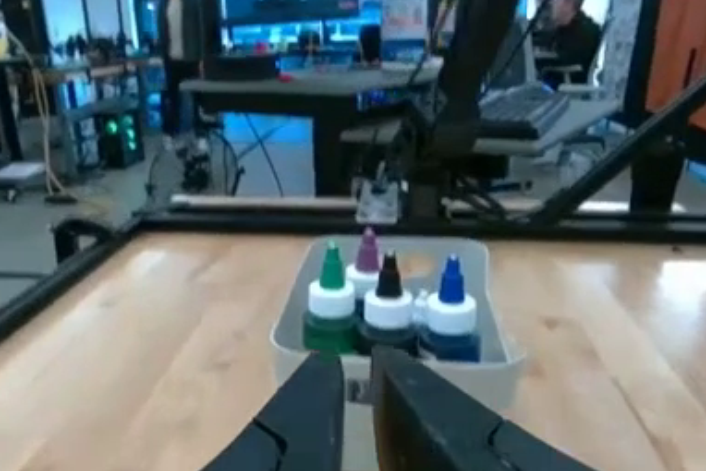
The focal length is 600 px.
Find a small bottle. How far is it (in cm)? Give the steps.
Location: (451, 311)
Edges: (427, 309), (475, 309)
Apparent size = 475 - 427 = 48 px
Real size ~ 2.6 cm
Distance from the camera = focal length * real size / apparent size = 600 * 2.6 / 48 = 32.5 cm
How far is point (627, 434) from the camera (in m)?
0.376
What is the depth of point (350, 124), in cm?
112.5
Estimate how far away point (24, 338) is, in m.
0.533
